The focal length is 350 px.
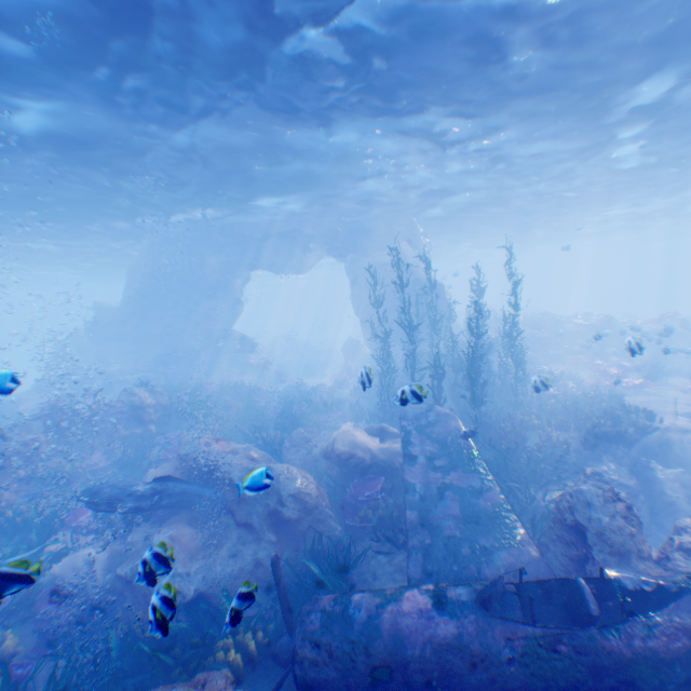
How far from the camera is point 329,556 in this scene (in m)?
7.95

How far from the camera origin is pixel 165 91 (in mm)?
10156

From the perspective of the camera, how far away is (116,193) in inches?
687

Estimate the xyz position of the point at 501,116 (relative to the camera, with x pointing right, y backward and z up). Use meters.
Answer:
(5.94, -13.16, 8.74)

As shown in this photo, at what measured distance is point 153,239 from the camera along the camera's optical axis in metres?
27.0

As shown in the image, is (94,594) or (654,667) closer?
(654,667)

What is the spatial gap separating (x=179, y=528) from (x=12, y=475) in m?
7.19

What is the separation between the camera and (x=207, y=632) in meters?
6.62

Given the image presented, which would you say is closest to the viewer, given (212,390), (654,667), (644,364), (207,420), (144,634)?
(654,667)

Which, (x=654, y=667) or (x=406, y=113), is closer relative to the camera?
(x=654, y=667)

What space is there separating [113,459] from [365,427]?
33.0ft

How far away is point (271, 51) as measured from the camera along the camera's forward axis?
29.5 ft

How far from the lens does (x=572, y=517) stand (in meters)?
6.40

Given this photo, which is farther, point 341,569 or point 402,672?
point 341,569

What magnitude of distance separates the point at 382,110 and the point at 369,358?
20.8 meters

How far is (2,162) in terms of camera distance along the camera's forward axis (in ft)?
44.0

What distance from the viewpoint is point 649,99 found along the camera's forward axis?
12.9 meters

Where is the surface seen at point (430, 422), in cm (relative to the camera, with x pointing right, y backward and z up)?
(259, -1057, -236)

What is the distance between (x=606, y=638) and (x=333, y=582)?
204 inches

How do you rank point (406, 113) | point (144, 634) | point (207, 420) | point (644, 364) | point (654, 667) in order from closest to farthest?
point (654, 667)
point (144, 634)
point (406, 113)
point (207, 420)
point (644, 364)

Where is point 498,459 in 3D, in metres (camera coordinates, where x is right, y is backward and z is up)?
(4.85, -10.96, -3.61)

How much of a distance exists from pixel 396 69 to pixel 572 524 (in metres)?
12.3

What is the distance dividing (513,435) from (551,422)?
1.85 metres
